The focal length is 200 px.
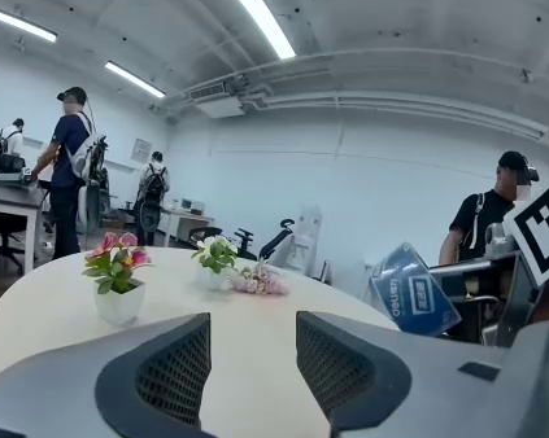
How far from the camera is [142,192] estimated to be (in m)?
2.60

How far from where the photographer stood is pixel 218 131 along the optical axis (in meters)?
4.10

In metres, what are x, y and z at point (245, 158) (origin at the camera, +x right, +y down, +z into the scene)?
(-0.538, -1.169, 3.668)

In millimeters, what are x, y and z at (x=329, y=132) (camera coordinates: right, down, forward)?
(909, -1411, 3065)

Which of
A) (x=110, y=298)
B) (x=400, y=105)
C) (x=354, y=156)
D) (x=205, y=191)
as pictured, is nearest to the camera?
(x=110, y=298)

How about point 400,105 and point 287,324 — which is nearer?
point 287,324

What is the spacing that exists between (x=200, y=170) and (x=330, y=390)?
456.0 centimetres

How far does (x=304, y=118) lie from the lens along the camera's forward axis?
3273 mm

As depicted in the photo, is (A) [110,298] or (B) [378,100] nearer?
(A) [110,298]

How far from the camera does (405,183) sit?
2519 millimetres

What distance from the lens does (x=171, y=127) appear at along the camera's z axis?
187.99 inches

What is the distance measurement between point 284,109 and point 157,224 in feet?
10.14

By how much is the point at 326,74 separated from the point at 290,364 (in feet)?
12.72

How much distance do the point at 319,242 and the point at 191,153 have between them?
3621mm

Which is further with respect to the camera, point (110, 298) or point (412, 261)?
point (110, 298)

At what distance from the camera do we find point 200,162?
13.750 ft

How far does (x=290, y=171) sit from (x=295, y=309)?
2926 millimetres

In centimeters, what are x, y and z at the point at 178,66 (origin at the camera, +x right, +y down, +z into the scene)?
(-180.9, -303.5, 302.4)

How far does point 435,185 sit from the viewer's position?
2346 mm

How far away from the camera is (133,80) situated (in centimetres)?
256.7

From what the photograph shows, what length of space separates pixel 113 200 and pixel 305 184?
4.27 meters

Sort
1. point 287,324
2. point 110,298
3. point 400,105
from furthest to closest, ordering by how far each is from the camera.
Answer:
1. point 400,105
2. point 287,324
3. point 110,298

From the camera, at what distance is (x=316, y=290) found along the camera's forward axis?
0.74 meters
